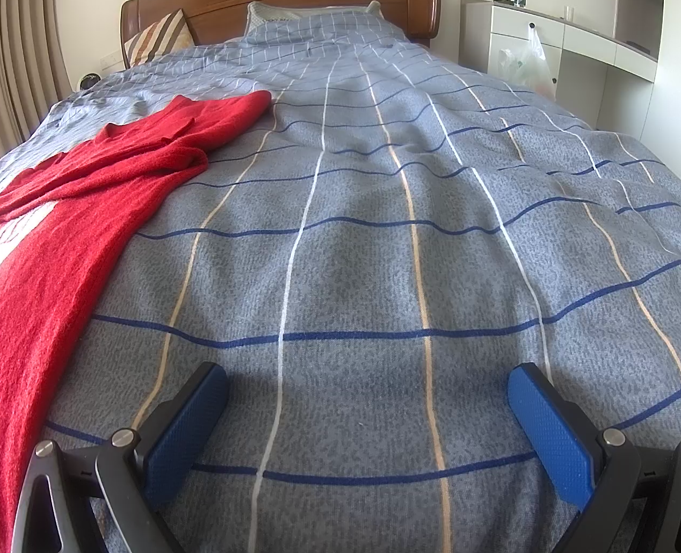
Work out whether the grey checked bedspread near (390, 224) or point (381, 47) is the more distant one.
point (381, 47)

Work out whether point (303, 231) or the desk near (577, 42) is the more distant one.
the desk near (577, 42)

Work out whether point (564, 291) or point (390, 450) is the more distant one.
point (564, 291)

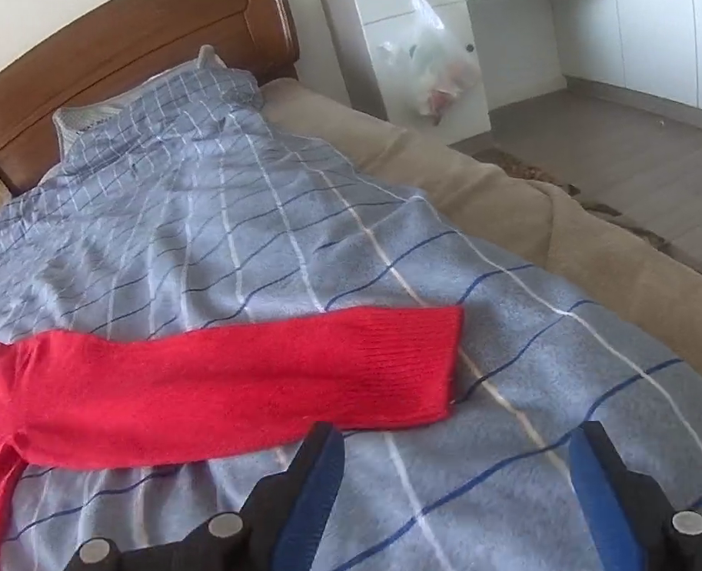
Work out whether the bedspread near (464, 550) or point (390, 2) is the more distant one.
point (390, 2)

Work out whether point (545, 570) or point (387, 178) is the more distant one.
point (387, 178)

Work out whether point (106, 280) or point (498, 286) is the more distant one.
point (106, 280)

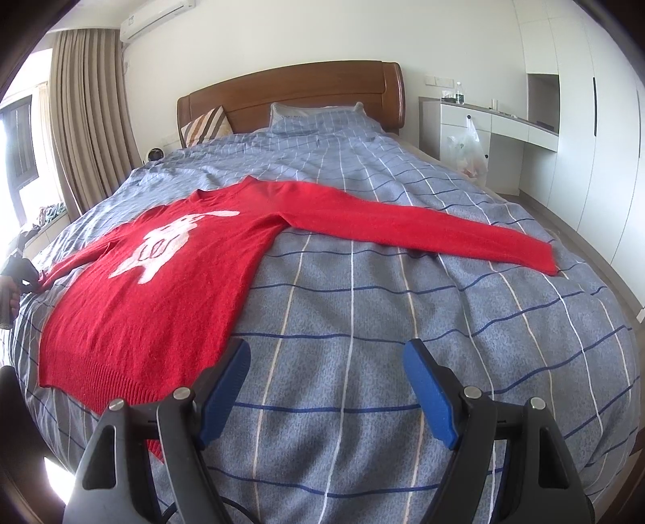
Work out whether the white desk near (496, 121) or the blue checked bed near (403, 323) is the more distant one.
the white desk

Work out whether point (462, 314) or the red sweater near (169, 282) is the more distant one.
the red sweater near (169, 282)

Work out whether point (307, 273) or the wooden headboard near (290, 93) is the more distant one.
the wooden headboard near (290, 93)

